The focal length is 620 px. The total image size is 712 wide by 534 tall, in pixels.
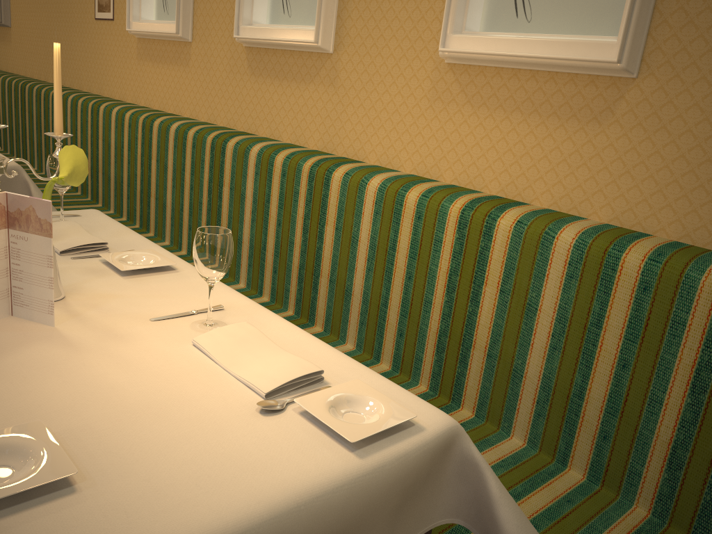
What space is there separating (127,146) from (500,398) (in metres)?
2.76

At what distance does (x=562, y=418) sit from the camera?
5.74 feet

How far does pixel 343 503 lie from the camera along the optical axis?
3.08 ft

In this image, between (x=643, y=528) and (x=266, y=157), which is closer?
(x=643, y=528)

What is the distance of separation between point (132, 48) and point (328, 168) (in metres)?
2.21

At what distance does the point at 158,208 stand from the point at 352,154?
1.44 meters

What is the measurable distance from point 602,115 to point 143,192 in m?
2.65

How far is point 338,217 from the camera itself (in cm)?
235

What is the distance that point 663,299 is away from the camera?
151cm

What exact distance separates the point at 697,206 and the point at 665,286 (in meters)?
0.26

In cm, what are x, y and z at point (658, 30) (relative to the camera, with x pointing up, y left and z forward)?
(62, -79, 162)

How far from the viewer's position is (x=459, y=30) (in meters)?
2.04

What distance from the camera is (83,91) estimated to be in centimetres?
451

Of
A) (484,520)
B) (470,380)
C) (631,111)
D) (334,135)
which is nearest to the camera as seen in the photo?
(484,520)

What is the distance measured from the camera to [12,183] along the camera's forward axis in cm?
298

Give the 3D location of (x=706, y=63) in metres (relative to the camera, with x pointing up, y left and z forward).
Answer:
(0.51, -0.88, 1.55)

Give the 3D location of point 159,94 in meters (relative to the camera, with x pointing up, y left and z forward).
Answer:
(1.03, 1.17, 3.69)

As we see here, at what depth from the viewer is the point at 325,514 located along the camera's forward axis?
913 mm

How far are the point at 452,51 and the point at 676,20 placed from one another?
66cm

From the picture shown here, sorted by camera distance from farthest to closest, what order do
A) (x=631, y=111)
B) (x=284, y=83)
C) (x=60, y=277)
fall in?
(x=284, y=83), (x=631, y=111), (x=60, y=277)

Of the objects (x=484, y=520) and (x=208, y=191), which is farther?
(x=208, y=191)

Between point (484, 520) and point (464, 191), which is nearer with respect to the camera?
point (484, 520)

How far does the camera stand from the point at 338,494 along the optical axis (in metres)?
0.93
